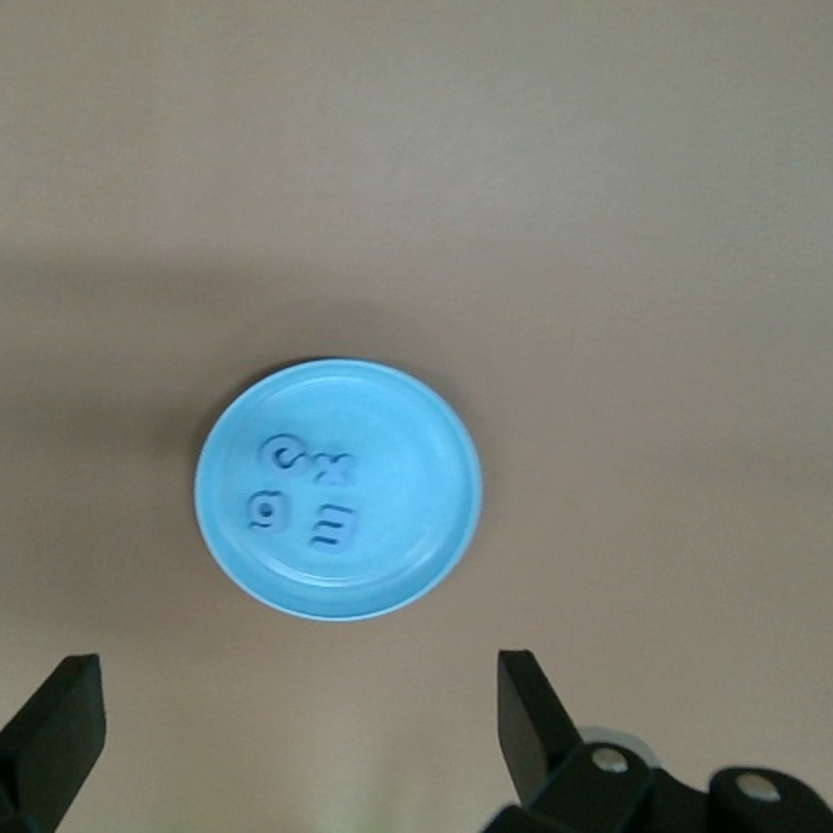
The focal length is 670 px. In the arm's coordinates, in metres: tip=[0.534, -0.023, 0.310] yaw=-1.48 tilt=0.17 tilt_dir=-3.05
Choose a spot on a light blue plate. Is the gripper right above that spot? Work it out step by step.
Light blue plate: pixel (337, 486)
Spot straight below the gripper: (322, 378)
Offset right in the picture ≈ 0.009 m
Offset up in the picture ≈ -0.082 m
Picture right, in the arm's axes = (cos(yaw), sin(yaw)) = (cos(-1.48), sin(-1.48)) = (0.091, -0.996)
Picture up, in the arm's axes = (-sin(yaw), cos(yaw)) = (0.996, 0.091)
Move = offset right × picture right + offset up × picture up = 0.009 × (0.091, -0.996) + (-0.082) × (0.996, 0.091) = (-0.081, -0.016) m
Target = tip + move = (0.534, -0.023) + (-0.081, -0.016) = (0.453, -0.039) m
Distance to move = √((-0.081)² + (-0.016)²) = 0.083 m
Lined up (within 0.02 m)? 0.083 ≥ 0.02, so no
